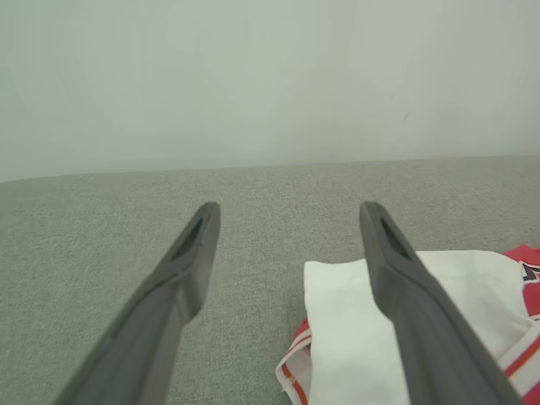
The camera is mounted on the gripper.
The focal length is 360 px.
What's the camera depth reading for point <49, 10> (meters)? Reply in plain English.

By my estimate, point <49, 10> is 0.411 m from the camera.

Does point <171, 293> lie farther from the camera than point <97, 14>?

No.

Is point <160, 109> nearer to the point the photo was taken from than point <377, 393>?

No.

